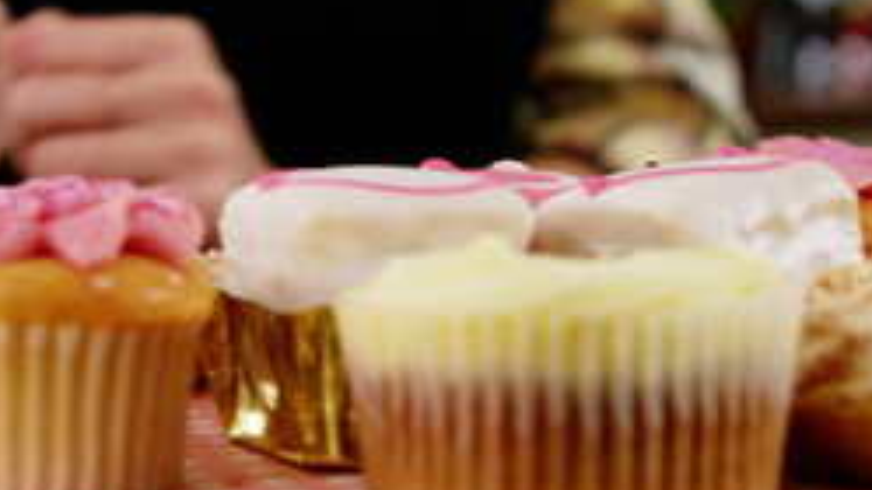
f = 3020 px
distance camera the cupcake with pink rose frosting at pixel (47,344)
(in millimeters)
506
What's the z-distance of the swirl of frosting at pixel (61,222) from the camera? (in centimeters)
50.7
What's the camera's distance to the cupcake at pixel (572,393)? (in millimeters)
480
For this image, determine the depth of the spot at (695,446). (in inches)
18.7
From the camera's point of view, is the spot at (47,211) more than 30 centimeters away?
yes
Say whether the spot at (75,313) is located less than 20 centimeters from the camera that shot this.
no
